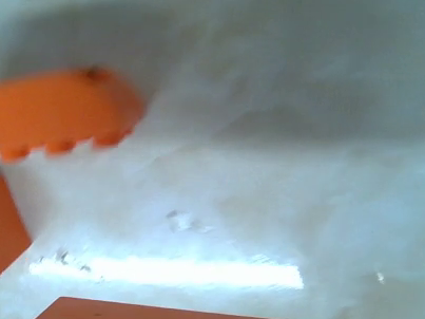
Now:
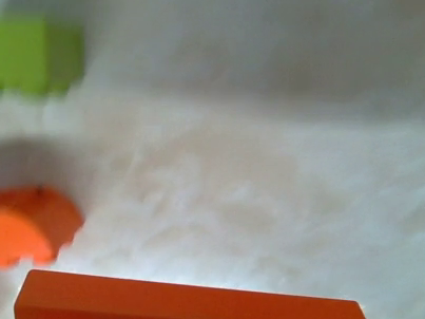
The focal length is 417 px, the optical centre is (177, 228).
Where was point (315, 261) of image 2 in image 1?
[422, 149]
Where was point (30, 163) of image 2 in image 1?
[81, 38]
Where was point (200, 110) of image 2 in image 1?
out of view
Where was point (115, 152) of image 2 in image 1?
[186, 18]
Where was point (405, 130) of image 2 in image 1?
out of view
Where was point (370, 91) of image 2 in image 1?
out of view
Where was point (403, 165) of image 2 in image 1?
out of view
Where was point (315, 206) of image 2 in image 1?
out of view
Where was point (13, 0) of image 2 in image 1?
out of view
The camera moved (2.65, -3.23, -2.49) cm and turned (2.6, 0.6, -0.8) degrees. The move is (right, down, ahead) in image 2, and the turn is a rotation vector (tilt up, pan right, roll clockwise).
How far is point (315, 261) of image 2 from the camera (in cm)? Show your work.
In image 1: (422, 149)
Lens distortion: small
Without the rotation = (422, 149) rotated by (-2.6, -0.6, 0.8) degrees = (415, 172)
Parallax in x = 415 - 315 = 100 px
Pixels from centre = 415 - 177 = 238 px
Depth = (focal length * move right - pixels from centre * move ahead) / parallax = (417 * 2.65 - 238 * (-2.49)) / 100 = (1105.05 - (-592.62)) / 100 = 1697.67 / 100 = 17.0 cm
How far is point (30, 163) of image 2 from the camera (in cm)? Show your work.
In image 1: (81, 38)
Lens distortion: small
Without the rotation = (81, 38) rotated by (-2.6, -0.6, 0.8) degrees = (81, 59)
Parallax in y = 59 - 163 = -104 px
Pixels from centre = 59 - 228 = -169 px
Depth = (focal length * move down - pixels from centre * move ahead) / parallax = (417 * (-3.23) - (-169) * (-2.49)) / (-104) = (-1346.91 - 420.81) / (-104) = -1767.72 / (-104) = 17.0 cm
